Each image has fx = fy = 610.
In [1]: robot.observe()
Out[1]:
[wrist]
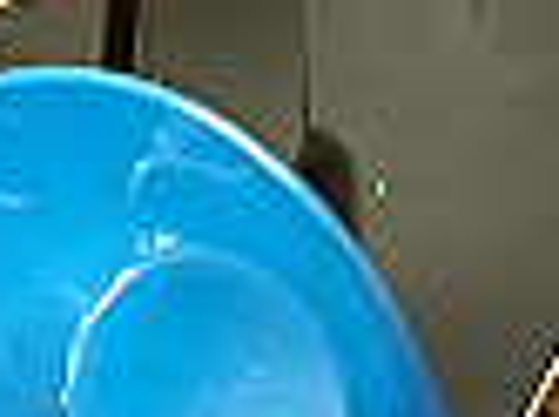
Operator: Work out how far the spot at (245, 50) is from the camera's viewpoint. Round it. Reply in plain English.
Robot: The photo places the spot at (245, 50) at a depth of 21 inches.
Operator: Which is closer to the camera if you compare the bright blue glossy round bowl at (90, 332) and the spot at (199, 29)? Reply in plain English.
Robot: Of the bright blue glossy round bowl at (90, 332) and the spot at (199, 29), the shallower in depth is the bright blue glossy round bowl at (90, 332).
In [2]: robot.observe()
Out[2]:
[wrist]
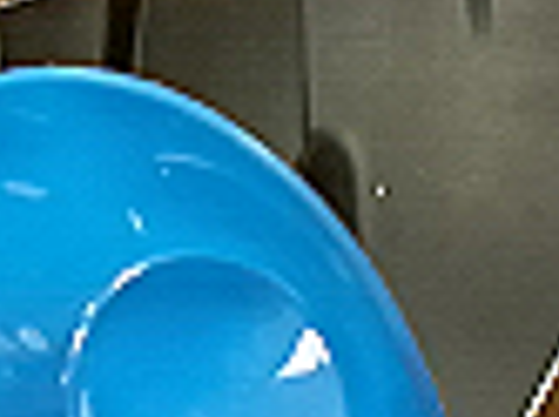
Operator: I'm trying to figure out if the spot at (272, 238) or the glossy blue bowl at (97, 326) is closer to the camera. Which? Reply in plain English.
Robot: In the depth comparison of the spot at (272, 238) and the glossy blue bowl at (97, 326), the closer one is the spot at (272, 238).
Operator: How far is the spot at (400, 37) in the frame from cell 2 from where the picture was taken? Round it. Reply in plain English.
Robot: The distance from the camera to the spot at (400, 37) in the frame from cell 2 is 18 inches.
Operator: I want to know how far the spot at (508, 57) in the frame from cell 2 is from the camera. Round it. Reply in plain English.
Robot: From where the picture was taken, the spot at (508, 57) in the frame from cell 2 is about 16 inches away.
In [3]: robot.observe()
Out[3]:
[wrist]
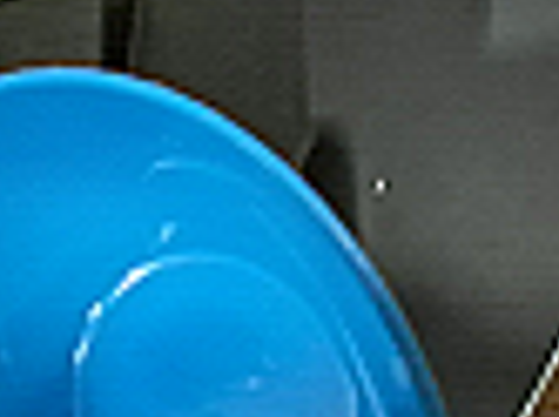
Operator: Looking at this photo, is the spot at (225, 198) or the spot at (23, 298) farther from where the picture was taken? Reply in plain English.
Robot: Given the spot at (225, 198) and the spot at (23, 298), the farther one from the lens is the spot at (23, 298).
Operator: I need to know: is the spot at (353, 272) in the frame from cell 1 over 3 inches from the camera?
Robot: Yes
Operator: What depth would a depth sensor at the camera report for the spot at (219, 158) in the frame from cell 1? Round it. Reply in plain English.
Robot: Looking through the camera, the spot at (219, 158) in the frame from cell 1 is about 5 inches away.
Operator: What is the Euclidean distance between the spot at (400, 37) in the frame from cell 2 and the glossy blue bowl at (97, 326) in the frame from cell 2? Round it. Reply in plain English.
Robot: The direct distance between the spot at (400, 37) in the frame from cell 2 and the glossy blue bowl at (97, 326) in the frame from cell 2 works out to 13 inches.
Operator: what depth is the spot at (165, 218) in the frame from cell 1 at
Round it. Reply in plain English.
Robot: Measured from the camera, the spot at (165, 218) in the frame from cell 1 is 6 inches away.
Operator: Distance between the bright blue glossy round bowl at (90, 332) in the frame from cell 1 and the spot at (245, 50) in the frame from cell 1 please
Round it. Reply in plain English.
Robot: Between the bright blue glossy round bowl at (90, 332) in the frame from cell 1 and the spot at (245, 50) in the frame from cell 1, the distance is 16 inches.
